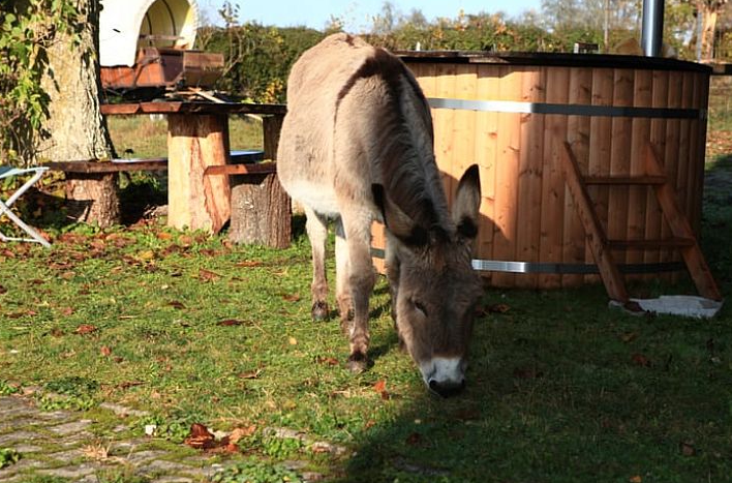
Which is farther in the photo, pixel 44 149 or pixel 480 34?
pixel 480 34

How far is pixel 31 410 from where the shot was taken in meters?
4.60

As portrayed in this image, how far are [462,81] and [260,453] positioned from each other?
4.36 meters

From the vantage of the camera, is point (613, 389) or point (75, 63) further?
point (75, 63)

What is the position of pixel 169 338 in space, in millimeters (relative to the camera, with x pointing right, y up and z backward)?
(-1244, -614, -5947)

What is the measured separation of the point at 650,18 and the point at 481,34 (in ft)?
53.8

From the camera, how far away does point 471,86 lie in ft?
24.7

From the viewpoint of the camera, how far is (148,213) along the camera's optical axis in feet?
34.9

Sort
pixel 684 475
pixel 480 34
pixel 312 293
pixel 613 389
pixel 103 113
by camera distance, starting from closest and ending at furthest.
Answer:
pixel 684 475 < pixel 613 389 < pixel 312 293 < pixel 103 113 < pixel 480 34

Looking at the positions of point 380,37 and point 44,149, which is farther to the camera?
point 380,37

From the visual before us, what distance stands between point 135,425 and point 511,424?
1.73 metres

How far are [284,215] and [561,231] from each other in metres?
3.02

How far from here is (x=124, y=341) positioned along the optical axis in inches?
230

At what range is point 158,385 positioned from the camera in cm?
497

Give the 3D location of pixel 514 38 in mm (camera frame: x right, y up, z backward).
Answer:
(3936, 5375, -24868)

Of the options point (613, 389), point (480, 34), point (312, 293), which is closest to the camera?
point (613, 389)

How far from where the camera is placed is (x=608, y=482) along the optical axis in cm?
371

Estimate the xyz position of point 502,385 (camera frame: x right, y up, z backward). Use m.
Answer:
(0.73, -0.76, -4.99)

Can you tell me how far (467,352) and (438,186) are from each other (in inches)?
37.9

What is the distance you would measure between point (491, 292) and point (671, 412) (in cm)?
303

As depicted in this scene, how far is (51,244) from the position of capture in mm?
9239

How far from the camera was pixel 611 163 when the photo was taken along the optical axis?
748 cm

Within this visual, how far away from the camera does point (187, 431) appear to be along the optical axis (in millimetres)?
4237
